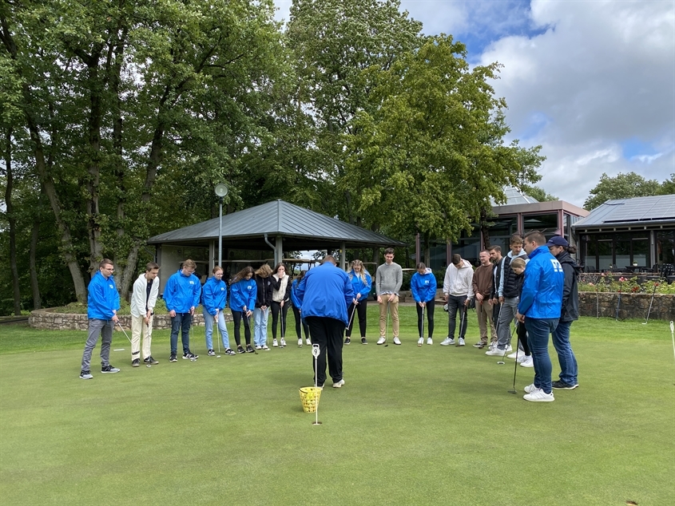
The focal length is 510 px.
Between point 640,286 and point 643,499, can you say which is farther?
point 640,286

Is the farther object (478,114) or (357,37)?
(357,37)

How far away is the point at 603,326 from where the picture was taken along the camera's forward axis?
12.9m

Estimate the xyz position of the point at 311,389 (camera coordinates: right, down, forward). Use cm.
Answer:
(-25, 130, 489)

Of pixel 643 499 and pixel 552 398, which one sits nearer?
pixel 643 499

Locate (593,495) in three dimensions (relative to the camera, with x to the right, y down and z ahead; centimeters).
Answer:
(153, 145, 305)

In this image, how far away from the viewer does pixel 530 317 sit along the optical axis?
5.48 m

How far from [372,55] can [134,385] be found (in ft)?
81.3

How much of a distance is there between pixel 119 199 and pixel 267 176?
8.75 metres

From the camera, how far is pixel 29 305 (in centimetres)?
3334

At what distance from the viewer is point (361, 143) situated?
2189 centimetres

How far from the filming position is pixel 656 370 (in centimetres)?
688

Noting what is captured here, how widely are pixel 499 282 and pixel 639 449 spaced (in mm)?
4829

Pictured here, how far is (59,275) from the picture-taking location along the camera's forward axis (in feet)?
93.1

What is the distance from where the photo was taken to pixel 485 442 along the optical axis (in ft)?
13.1

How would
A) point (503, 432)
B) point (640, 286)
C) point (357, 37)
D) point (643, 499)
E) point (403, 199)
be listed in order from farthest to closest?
point (357, 37), point (403, 199), point (640, 286), point (503, 432), point (643, 499)

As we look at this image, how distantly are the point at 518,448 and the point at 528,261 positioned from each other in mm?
2295

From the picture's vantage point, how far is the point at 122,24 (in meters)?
16.5

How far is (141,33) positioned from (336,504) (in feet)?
53.4

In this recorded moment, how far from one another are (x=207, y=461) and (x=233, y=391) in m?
2.34

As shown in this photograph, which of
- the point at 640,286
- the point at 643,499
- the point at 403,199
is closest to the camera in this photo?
the point at 643,499

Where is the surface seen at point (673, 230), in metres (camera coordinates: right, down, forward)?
(16.35, -1.11, 24.89)

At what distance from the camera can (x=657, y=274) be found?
1883 centimetres
